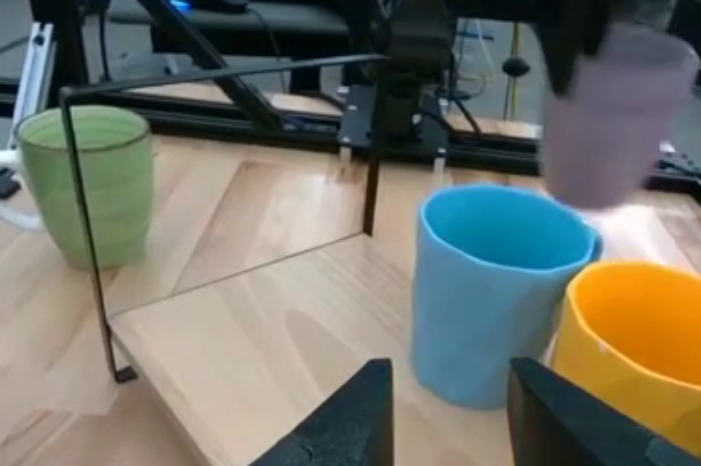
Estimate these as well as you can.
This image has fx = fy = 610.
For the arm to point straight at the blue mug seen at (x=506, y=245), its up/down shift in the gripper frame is 48mm down.
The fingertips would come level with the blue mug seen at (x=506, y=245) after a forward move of 232mm.
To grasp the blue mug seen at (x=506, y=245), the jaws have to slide right.
